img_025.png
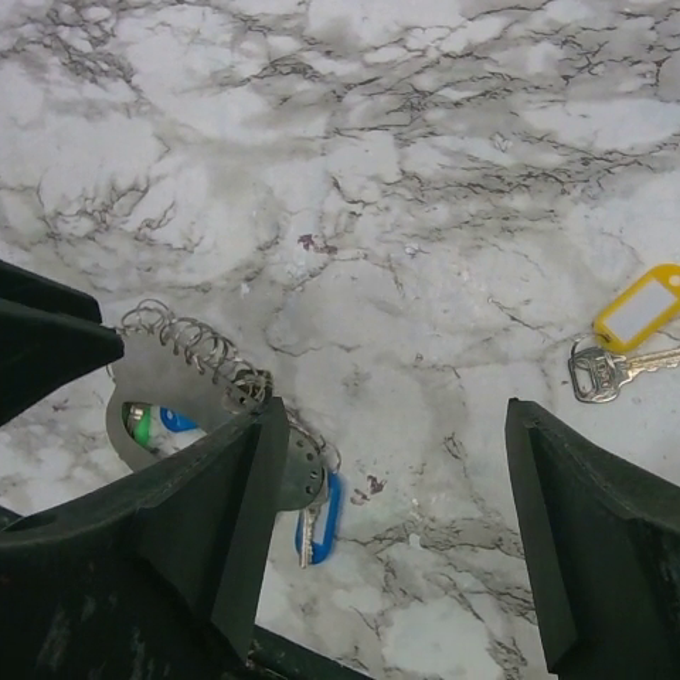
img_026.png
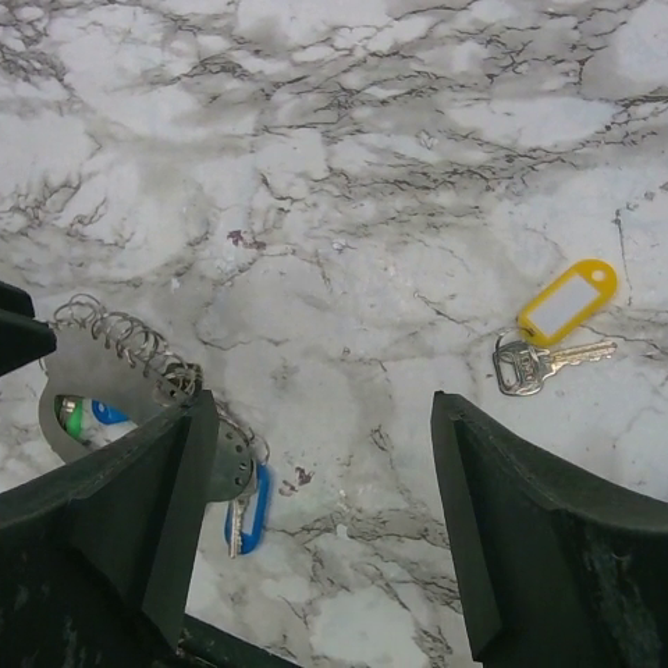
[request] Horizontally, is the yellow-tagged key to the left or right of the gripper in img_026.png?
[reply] Right
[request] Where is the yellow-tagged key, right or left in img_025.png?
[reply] Right
